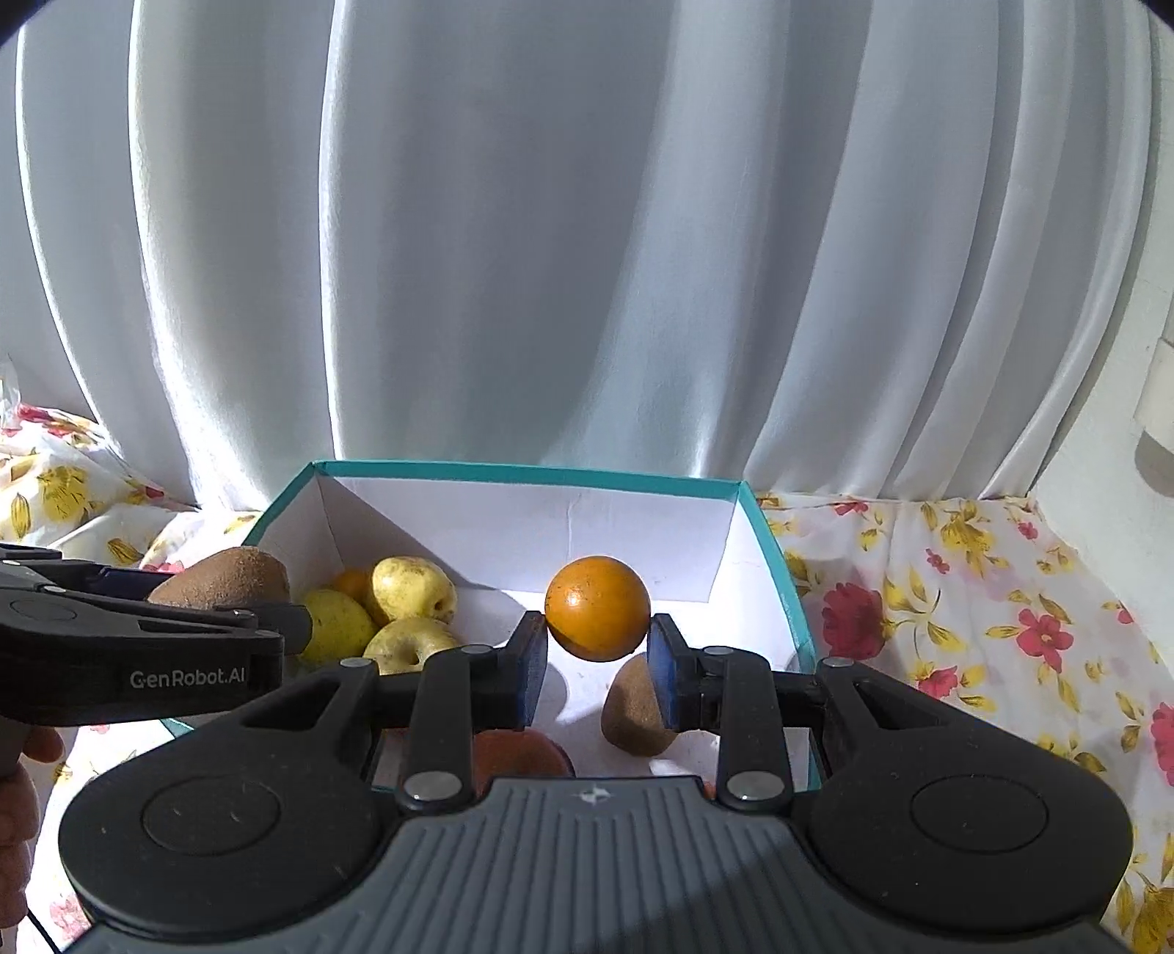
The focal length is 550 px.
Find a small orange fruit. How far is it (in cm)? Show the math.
Pixel: (596, 601)
Endpoints: (544, 608), (650, 608)
Size in pixels = 650 - 544 = 106 px
Real size ~ 2.6 cm
Depth = focal length * real size / size in pixels = 550 * 2.6 / 106 = 13.5 cm
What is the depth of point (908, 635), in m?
0.358
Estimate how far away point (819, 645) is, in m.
0.354
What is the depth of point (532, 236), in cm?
33.4
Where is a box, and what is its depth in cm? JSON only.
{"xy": [503, 528], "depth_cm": 35.9}
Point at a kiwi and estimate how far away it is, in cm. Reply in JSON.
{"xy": [629, 720], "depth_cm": 27.7}
